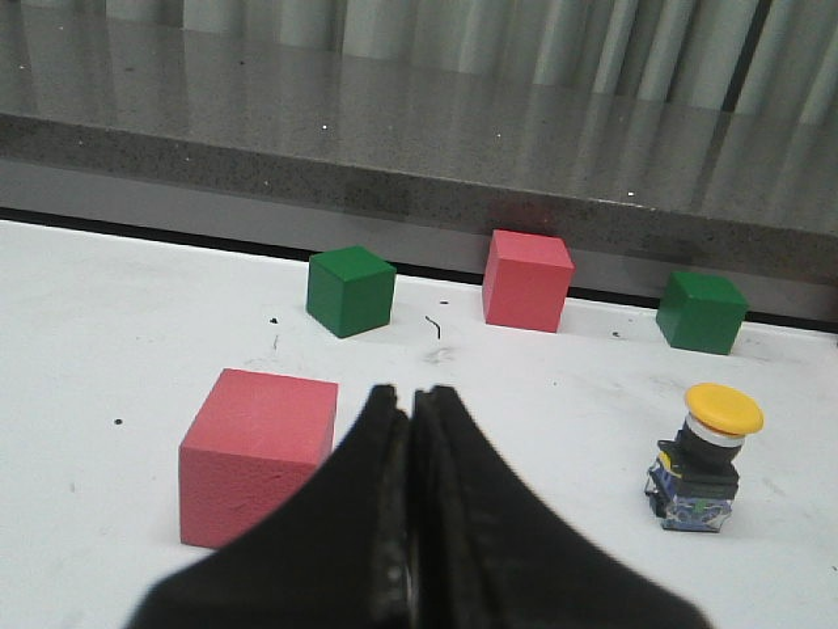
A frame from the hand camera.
### Could you estimate how far the pink cube @ column 530, row 267 is from the camera? I need it in centimeters.
about 50.0cm

### Measure the width of the green cube @ column 350, row 281 from the image. I need it in centimeters.
about 6.3cm

### For this image, determine the depth of the green cube @ column 350, row 281. I need it in centimeters.
about 45.6cm

